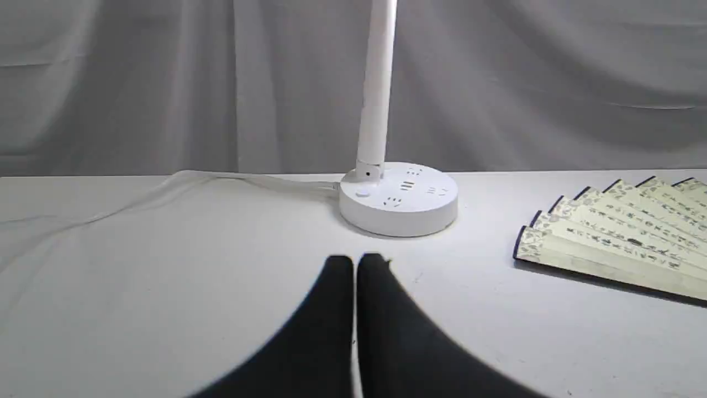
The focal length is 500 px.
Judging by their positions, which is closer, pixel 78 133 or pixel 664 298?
pixel 664 298

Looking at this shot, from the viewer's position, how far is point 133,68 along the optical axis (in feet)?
4.45

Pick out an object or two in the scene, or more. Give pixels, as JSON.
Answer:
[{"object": "white cord", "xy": [165, 188]}]

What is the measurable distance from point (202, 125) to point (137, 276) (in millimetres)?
976

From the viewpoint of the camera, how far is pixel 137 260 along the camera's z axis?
0.51 metres

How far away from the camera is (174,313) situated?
438mm

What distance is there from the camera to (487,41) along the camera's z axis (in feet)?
4.74

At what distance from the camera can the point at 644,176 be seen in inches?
27.58

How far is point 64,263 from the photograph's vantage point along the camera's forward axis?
1.658 feet

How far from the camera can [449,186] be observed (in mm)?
601

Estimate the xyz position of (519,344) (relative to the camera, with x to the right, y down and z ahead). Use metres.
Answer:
(0.138, 0.141, 0.404)

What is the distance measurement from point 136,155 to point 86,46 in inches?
12.49

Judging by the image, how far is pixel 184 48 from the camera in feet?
4.41

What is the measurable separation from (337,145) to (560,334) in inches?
42.18

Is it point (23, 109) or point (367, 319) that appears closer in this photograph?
point (367, 319)

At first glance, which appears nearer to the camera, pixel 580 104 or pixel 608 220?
pixel 608 220

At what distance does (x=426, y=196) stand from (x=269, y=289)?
0.21m

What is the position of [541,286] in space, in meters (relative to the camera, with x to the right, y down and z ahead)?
(0.183, 0.110, 0.474)
